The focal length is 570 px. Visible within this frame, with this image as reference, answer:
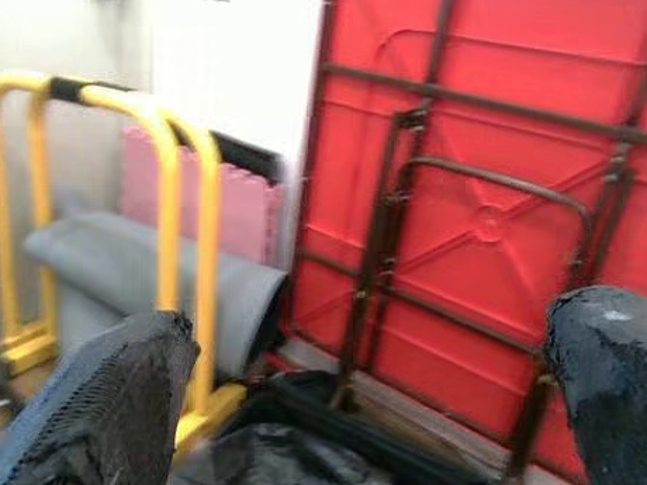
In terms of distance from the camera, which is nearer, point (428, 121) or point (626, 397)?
point (626, 397)

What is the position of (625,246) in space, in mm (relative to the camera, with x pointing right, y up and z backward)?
(484, -7, -934)

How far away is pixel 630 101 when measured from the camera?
0.889 m

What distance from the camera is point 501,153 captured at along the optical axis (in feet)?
3.336

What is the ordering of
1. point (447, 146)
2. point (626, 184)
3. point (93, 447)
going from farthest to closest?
point (447, 146) > point (626, 184) > point (93, 447)

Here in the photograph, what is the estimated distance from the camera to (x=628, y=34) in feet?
2.878

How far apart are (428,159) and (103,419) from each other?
103.1 centimetres

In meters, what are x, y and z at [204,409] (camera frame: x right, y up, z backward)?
(-0.272, -0.382, -1.290)

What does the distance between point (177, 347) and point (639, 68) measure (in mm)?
964

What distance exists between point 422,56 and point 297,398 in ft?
2.163

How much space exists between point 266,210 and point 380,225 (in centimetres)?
35.2

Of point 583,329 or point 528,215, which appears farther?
point 528,215

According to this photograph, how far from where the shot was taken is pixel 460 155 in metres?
1.061

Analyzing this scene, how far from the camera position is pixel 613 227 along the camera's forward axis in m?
0.892

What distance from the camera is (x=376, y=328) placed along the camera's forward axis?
1245 mm

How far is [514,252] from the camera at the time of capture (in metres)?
1.036

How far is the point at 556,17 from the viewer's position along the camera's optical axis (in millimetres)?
925

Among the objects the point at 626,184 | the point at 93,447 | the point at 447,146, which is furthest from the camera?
the point at 447,146

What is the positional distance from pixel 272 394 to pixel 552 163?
0.629 metres

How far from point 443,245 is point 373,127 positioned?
272 millimetres

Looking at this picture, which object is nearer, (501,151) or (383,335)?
(501,151)

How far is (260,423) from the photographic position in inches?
40.13

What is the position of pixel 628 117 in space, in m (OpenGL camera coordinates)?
(0.463, 0.190, -0.894)
